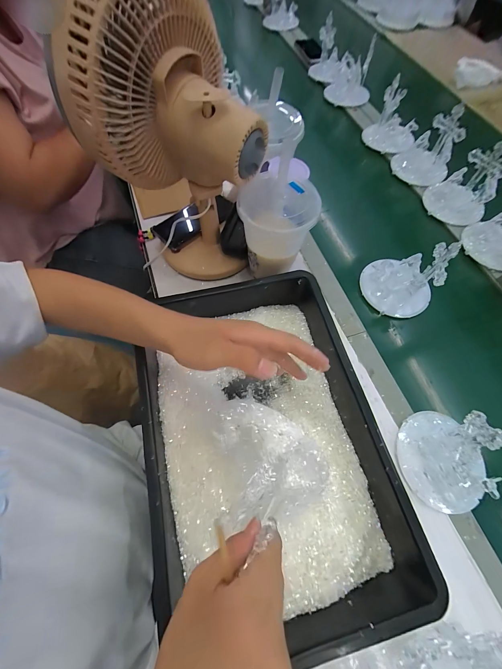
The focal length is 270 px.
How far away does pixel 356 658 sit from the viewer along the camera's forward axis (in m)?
0.284

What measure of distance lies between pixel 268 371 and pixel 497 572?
41.3 cm

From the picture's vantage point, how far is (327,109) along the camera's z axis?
0.814m

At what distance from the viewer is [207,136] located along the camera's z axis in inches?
11.83

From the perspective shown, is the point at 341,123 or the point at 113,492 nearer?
the point at 113,492

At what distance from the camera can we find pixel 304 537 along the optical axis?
315mm

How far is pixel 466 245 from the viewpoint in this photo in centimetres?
54.7

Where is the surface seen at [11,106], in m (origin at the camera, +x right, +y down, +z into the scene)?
(-0.393, -0.374, 0.437)

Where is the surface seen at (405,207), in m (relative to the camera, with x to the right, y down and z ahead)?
(0.398, -0.329, 0.688)

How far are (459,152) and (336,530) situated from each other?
0.772 metres

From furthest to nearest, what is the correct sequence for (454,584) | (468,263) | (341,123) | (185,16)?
(341,123) → (468,263) → (454,584) → (185,16)

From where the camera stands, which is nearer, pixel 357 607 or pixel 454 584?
pixel 357 607

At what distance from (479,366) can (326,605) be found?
0.764 m

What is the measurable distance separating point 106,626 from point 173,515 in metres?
0.096

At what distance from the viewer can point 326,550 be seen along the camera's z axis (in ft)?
1.012

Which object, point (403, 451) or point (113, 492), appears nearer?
point (113, 492)

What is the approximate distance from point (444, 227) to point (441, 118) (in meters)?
0.240

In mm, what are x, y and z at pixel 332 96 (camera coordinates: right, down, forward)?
(240, -703, 785)

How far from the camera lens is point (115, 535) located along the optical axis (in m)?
0.272

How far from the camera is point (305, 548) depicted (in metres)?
0.310

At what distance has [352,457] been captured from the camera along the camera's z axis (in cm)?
35.9

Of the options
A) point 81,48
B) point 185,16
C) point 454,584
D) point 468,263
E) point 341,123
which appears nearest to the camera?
point 81,48

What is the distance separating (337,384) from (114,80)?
0.445 metres
